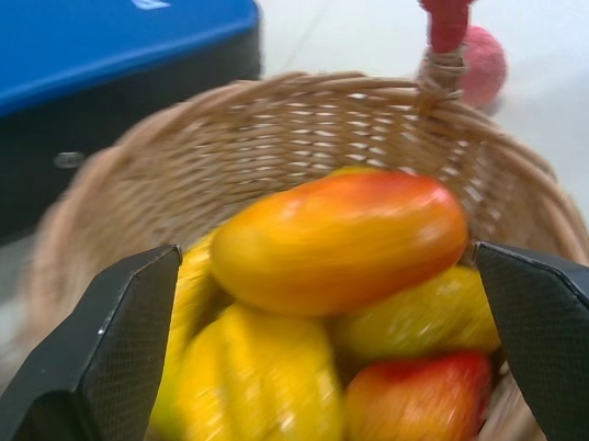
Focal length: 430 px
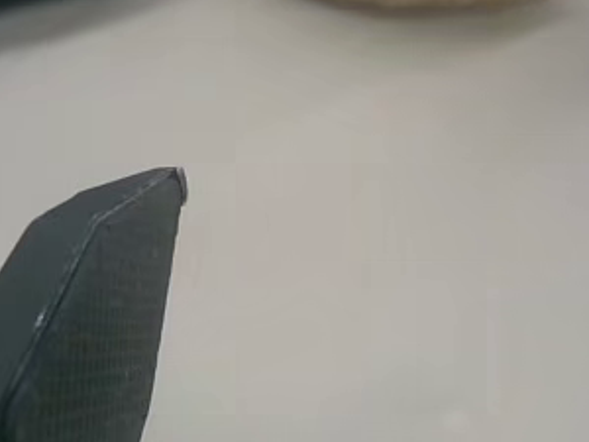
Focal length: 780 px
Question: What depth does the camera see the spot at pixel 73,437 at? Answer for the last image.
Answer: 7.0 centimeters

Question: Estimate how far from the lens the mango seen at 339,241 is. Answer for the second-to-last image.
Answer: 15.1 centimeters

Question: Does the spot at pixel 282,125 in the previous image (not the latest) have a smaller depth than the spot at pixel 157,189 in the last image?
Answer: no

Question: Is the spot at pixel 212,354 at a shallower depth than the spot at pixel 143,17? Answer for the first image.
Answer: yes

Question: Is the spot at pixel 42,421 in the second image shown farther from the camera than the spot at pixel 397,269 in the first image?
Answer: no

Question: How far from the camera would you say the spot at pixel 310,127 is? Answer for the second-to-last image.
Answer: 21.8 centimeters

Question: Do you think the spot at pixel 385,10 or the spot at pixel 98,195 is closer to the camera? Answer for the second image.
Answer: the spot at pixel 98,195

